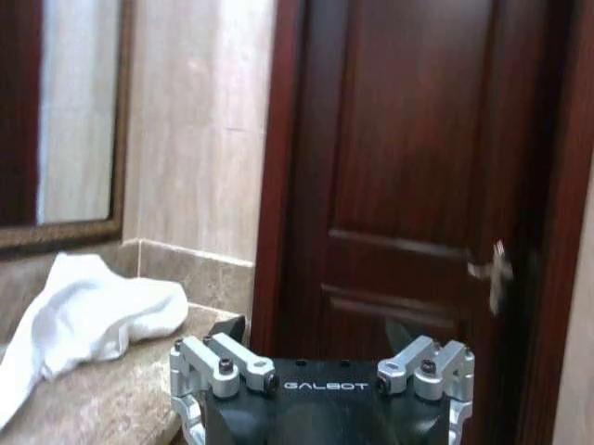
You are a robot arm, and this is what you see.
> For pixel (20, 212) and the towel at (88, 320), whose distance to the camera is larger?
It would be pixel (20, 212).
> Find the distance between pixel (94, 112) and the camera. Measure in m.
Estimated at 0.971 m.
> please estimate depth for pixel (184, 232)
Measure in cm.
Looks like 93.5 cm.
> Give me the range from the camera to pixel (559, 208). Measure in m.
Its depth is about 0.753 m.
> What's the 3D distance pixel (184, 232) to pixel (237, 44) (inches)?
It comes to 17.9 in.
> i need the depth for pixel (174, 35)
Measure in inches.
About 36.4 in from the camera.
